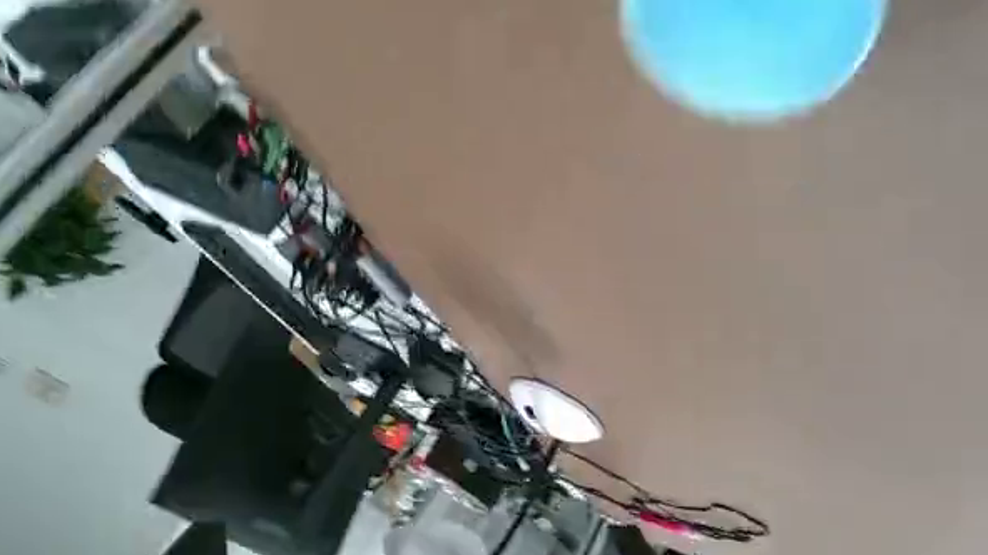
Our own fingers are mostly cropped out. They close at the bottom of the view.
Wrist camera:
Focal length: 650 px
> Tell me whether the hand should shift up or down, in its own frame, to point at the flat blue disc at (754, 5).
up
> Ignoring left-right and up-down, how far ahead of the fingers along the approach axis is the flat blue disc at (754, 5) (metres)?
0.092
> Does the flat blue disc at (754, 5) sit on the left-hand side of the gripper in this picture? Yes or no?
no
